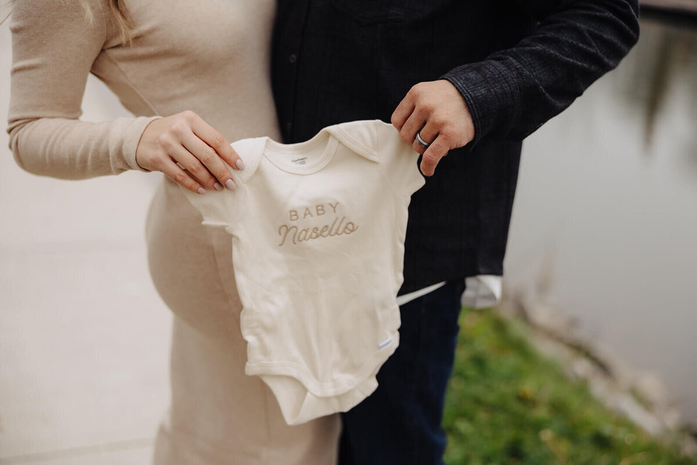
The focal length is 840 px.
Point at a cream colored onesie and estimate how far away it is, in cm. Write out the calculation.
Pixel: (318, 260)
Endpoints: (309, 419), (328, 126)
Apparent span = sqrt((328 - 309)^2 + (419 - 126)^2) = 294 px
Physical span ≈ 35.0 cm
Depth = focal length * physical span / apparent span = 840 * 35.0 / 294 = 100.0 cm
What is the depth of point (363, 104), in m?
1.050
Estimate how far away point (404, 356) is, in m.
1.133
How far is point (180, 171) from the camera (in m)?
0.923
